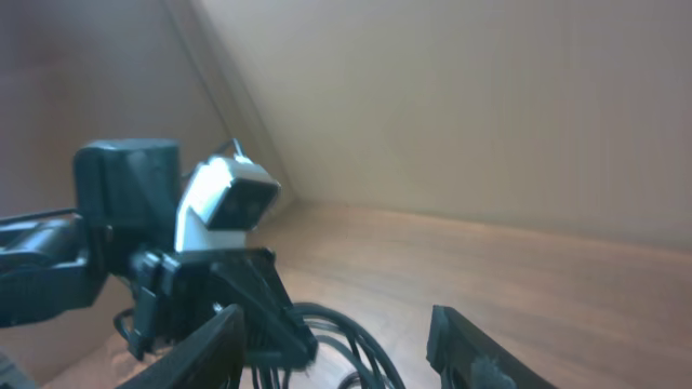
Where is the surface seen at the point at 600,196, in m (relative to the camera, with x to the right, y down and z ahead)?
(0.394, 0.004, 0.529)

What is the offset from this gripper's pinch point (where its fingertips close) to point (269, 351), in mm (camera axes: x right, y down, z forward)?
(-42, 56, 106)

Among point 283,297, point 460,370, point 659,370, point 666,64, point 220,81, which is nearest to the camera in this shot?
point 460,370

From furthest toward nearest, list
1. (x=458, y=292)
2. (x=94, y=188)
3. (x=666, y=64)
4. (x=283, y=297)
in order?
(x=458, y=292) → (x=666, y=64) → (x=94, y=188) → (x=283, y=297)

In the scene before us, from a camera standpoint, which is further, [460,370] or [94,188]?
[94,188]

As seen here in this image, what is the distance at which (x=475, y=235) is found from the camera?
67.3 centimetres

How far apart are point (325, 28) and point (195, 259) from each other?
628mm

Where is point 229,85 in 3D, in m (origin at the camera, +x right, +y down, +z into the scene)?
(-0.327, -0.314, 1.017)

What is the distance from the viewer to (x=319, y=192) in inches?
42.48

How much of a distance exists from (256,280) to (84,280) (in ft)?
0.454

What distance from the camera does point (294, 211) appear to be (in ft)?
3.597

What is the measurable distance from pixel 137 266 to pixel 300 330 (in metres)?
0.139

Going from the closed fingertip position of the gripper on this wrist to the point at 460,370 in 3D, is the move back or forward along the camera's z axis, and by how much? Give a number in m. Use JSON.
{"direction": "back", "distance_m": 0.019}

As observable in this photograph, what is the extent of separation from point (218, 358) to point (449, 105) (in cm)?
61.9

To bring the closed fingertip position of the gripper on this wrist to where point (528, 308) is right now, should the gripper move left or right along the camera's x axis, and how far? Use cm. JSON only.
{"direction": "right", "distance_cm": 26.2}

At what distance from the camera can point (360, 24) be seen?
2.138 feet

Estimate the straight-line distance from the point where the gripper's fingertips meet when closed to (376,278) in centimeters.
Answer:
59.4

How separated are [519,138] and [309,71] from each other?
1.575 feet

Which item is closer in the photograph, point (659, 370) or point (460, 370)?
point (460, 370)

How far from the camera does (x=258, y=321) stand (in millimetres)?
204

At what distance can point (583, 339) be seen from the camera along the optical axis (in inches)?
16.72

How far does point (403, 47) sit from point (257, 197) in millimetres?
493

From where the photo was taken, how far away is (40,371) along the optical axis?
766mm

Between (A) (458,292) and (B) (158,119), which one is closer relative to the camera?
(A) (458,292)

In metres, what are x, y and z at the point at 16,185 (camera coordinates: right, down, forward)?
(-0.677, -0.017, 0.722)

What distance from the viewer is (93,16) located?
79.5cm

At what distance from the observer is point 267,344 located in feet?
0.666
